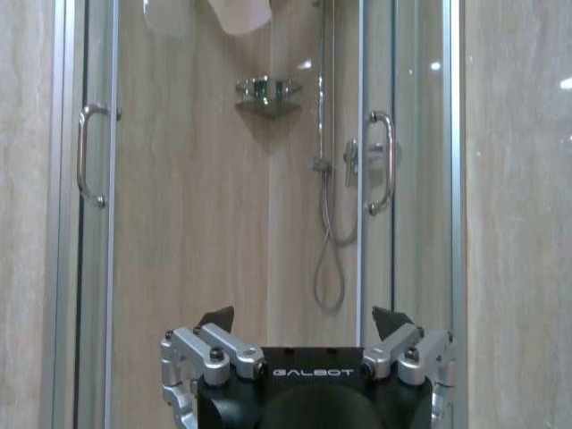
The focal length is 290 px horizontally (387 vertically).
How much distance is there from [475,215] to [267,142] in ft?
3.001

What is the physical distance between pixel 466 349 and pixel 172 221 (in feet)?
3.319

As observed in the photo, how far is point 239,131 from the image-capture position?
4.316 ft

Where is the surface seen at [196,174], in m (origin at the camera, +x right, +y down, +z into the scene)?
(-0.377, -0.133, 1.173)

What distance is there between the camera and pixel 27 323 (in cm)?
81.7

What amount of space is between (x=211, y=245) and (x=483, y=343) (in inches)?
37.97

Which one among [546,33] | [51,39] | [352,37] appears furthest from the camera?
[352,37]

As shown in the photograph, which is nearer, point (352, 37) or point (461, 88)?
point (461, 88)

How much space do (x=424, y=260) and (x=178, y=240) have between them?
0.865m

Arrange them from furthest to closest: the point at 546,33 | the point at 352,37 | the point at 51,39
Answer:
the point at 352,37, the point at 51,39, the point at 546,33

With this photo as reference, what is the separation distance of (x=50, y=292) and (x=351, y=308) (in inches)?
36.66

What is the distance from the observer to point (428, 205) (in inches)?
33.29

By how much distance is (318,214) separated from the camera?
119.4 cm

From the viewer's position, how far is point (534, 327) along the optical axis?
2.284ft

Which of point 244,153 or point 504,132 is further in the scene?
point 244,153

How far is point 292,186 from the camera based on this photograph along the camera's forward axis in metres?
1.310

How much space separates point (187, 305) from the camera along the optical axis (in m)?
1.136

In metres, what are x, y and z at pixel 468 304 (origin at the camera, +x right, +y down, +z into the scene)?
(0.482, 0.173, 0.783)

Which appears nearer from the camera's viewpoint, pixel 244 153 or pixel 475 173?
pixel 475 173

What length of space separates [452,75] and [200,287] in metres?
1.020

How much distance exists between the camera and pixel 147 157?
3.415 feet

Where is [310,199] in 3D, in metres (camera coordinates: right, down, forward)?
(0.088, -0.060, 1.227)

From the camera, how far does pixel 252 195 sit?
1353 mm
